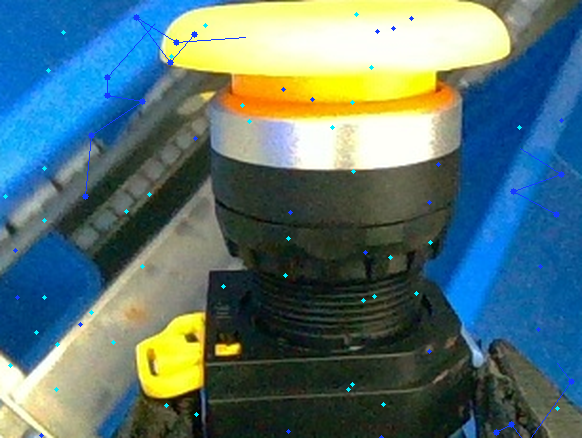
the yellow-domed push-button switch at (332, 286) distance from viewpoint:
8 cm
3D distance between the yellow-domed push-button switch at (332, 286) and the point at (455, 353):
2 cm
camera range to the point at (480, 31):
8 cm
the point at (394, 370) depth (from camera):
8 cm
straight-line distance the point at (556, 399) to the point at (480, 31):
4 cm
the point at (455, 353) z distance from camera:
9 cm
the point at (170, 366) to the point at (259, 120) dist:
3 cm
